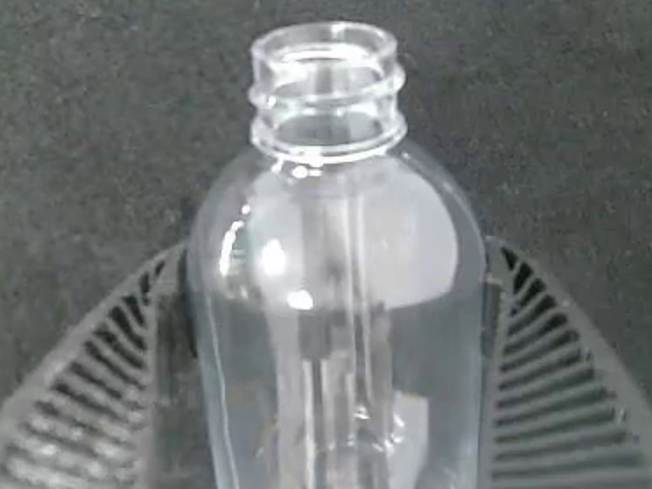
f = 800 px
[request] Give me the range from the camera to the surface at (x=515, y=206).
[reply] ~20.6 centimeters
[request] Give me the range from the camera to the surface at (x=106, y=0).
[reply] ~22.8 centimeters
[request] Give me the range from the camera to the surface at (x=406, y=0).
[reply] ~21.8 centimeters
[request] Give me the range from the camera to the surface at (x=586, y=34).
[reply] ~21.1 centimeters
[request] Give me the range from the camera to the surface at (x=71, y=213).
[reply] ~21.8 centimeters
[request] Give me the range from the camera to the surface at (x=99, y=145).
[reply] ~22.0 centimeters
